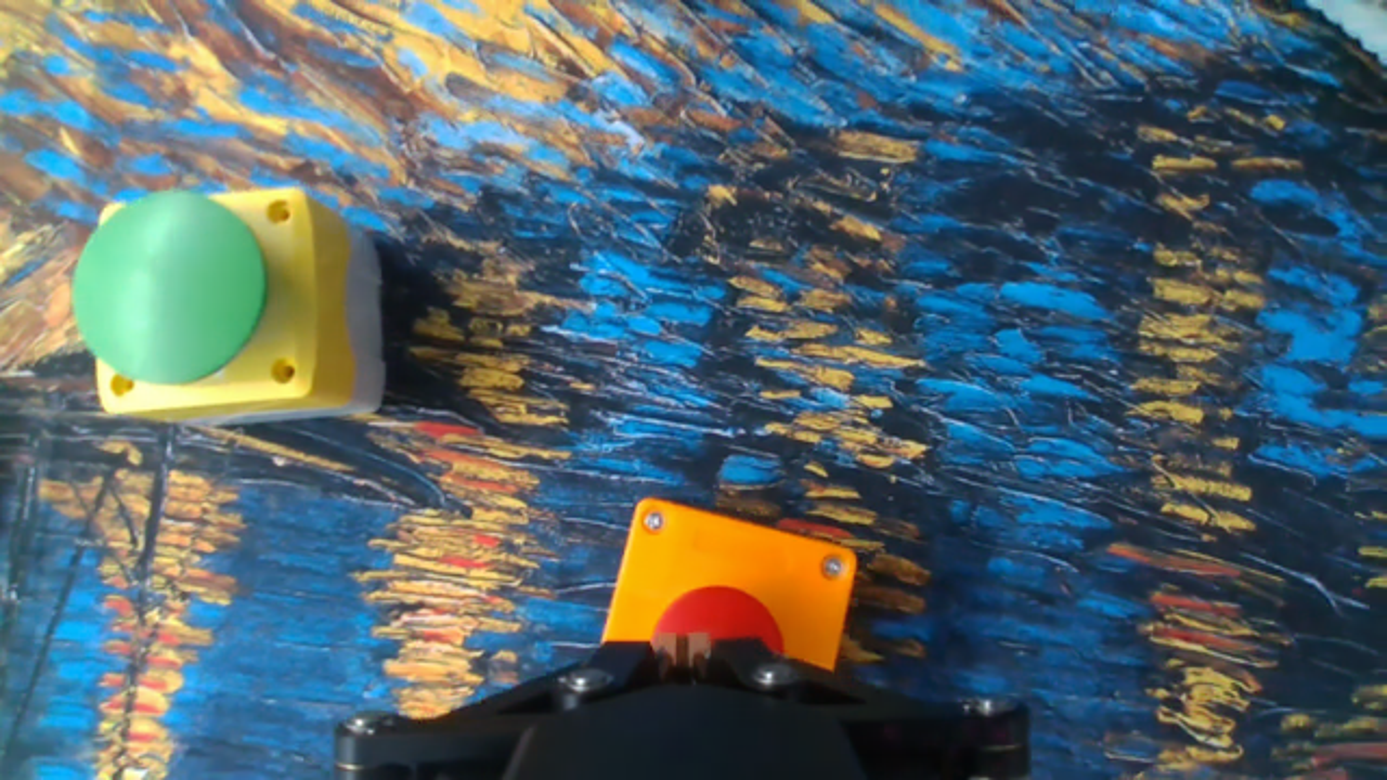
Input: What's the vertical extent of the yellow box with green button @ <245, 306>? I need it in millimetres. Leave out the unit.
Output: 88
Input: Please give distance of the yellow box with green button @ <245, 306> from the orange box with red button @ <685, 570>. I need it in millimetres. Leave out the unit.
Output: 157
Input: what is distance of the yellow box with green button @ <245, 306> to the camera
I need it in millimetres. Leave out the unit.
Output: 299
